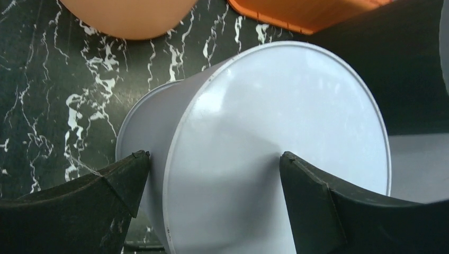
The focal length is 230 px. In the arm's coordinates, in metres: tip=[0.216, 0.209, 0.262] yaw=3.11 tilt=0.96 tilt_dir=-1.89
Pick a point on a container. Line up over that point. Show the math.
Container: pixel (281, 100)
Going straight down, the gripper lands at: (212, 156)
Error right in the image ≈ 0.037 m
Error up in the image ≈ 0.035 m
Image right, in the arm's axes = (cos(yaw), sin(yaw)) = (cos(3.11), sin(3.11)) = (-1.000, 0.032)
Image up, in the arm's axes = (-sin(yaw), cos(yaw)) = (-0.032, -1.000)
Move = error right * image right + error up * image up = 0.037 * (-1.000, 0.032) + 0.035 * (-0.032, -1.000) = (-0.038, -0.034) m
New position = tip + move = (0.216, 0.209) + (-0.038, -0.034) = (0.178, 0.175) m
Distance to move = sqrt((-0.038)^2 + (-0.034)^2) = 0.051 m
Lined up to begin with (within 0.02 m)? 0.051 >= 0.02, so no
